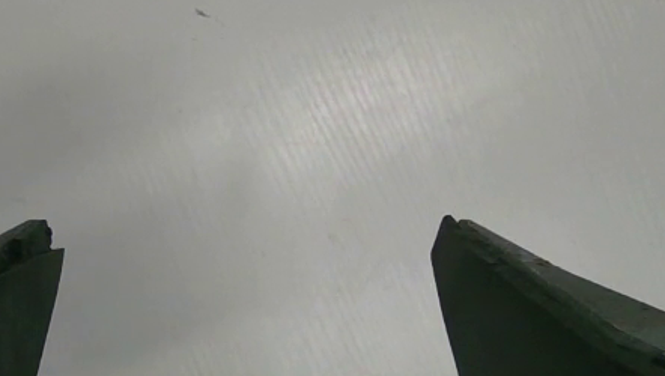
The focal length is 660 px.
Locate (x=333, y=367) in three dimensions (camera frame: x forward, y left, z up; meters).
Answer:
(0.350, 0.001, -0.094)

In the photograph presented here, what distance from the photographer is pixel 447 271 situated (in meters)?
0.148

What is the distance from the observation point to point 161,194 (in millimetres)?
324

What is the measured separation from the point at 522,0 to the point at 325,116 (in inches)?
4.88

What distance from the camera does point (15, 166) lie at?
30.7 cm

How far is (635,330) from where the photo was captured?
8.9 cm

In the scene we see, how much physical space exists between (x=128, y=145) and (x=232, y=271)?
8.3 centimetres

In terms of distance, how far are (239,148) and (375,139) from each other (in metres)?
0.071

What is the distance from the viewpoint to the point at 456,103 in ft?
1.158

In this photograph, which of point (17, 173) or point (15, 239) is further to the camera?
point (17, 173)

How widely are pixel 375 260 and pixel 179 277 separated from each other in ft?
0.335

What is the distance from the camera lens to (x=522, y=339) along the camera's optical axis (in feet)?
0.357

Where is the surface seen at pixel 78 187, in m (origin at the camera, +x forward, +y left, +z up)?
(0.315, 0.127, 0.000)

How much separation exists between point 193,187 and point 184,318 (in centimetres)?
6.7

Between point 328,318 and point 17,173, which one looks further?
point 328,318

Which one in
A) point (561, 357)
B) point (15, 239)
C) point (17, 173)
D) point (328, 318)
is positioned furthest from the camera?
point (328, 318)

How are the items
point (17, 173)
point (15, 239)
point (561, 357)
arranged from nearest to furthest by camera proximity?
point (561, 357), point (15, 239), point (17, 173)

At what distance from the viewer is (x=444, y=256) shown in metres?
0.150

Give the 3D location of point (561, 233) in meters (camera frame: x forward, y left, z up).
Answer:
(0.371, -0.123, -0.024)

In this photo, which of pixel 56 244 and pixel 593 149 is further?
pixel 593 149

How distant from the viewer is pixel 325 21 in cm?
33.5

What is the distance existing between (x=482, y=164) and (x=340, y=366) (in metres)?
0.130

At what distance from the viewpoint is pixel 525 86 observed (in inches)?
14.19
